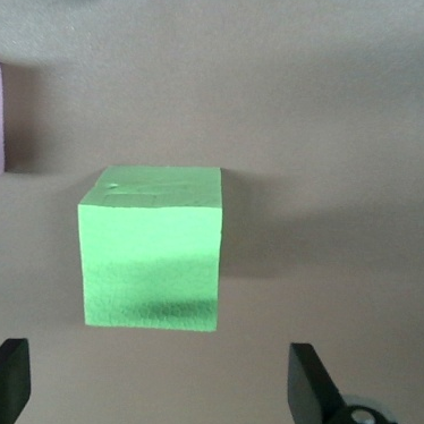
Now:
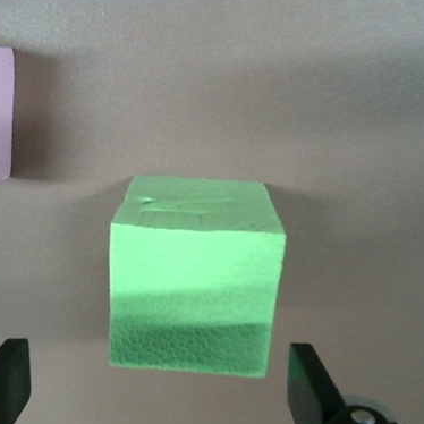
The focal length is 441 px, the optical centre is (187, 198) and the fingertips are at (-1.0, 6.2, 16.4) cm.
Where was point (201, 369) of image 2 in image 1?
[161, 325]
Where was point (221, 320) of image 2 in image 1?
[174, 283]
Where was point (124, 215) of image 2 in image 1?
[90, 198]
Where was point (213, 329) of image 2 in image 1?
[169, 291]
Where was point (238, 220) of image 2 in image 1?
[185, 198]
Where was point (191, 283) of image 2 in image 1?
[147, 252]
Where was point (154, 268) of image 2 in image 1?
[116, 240]
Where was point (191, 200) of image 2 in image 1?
[151, 184]
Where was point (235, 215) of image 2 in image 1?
[184, 195]
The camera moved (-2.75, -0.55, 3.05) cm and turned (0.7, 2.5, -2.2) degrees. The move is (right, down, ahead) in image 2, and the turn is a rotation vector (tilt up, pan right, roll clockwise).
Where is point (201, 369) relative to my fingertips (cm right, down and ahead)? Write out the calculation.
Match in image 1: (161, 325)
Lens distortion: small
Without the rotation = (161, 325) rotated by (-0.7, -2.5, 2.2) degrees = (136, 330)
Disparity in x = 136 - 201 = -65 px
Pixels from centre = 136 - 187 = -51 px
Depth = (focal length × move right - pixels from centre × move ahead) / disparity = (441 × (-2.75) - (-51) × 3.05) / (-65) = (-1212.75 - (-155.55)) / (-65) = -1057.2 / (-65) = 16.3 cm
Right of the camera = (x - centre x) × depth / focal length = (201 - 187) × 16.3 / 441 = 0.5 cm
Down from the camera = (y - centre y) × depth / focal length = (369 - 198) × 16.3 / 441 = 6.3 cm
From the fingertips = (right, down, depth) - fingertips = (0.5, 6.3, 16.3) - (-1.0, 6.2, 16.4) = (1.5, 0.1, -0.1) cm
Would the fingertips close on that exact spot? yes
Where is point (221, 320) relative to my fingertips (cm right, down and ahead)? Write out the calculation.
Match in image 1: (174, 283)
Lens distortion: small
Without the rotation = (174, 283) rotated by (-0.7, -2.5, 2.2) degrees = (151, 288)
Disparity in x = 151 - 221 = -70 px
Pixels from centre = 151 - 187 = -36 px
Depth = (focal length × move right - pixels from centre × move ahead) / disparity = (441 × (-2.75) - (-36) × 3.05) / (-70) = (-1212.75 - (-109.8)) / (-70) = -1102.95 / (-70) = 15.8 cm
Right of the camera = (x - centre x) × depth / focal length = (221 - 187) × 15.8 / 441 = 1.2 cm
Down from the camera = (y - centre y) × depth / focal length = (320 - 198) × 15.8 / 441 = 4.4 cm
From the fingertips = (right, down, depth) - fingertips = (1.2, 4.4, 15.8) - (-1.0, 6.2, 16.4) = (2.2, -1.8, -0.6) cm
Would the fingertips close on that exact spot? no
